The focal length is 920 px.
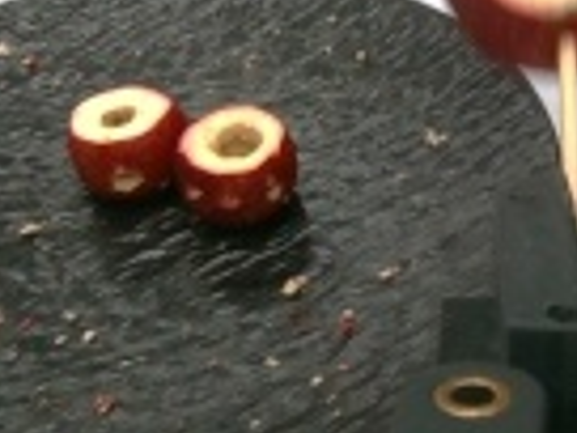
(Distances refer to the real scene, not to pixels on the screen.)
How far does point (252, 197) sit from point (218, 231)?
1.5cm

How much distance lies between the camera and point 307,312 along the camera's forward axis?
0.213 m

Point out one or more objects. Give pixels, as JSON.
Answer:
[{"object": "thin wooden skewer", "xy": [570, 116]}]

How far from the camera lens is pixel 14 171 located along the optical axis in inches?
10.47

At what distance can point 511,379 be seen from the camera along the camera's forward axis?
0.236ft

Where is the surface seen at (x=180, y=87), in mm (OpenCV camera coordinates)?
(-31, -39, 288)

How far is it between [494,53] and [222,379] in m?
0.104

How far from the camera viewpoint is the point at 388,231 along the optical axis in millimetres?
227

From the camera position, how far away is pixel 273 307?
0.216 meters

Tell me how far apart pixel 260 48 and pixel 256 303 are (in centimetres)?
10.3

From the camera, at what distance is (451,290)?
0.204 meters

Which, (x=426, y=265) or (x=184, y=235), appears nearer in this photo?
(x=426, y=265)

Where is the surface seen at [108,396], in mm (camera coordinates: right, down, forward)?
(-36, 37, 203)

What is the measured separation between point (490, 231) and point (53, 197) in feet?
0.380

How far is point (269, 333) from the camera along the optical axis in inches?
8.27

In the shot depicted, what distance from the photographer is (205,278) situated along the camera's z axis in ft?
0.749
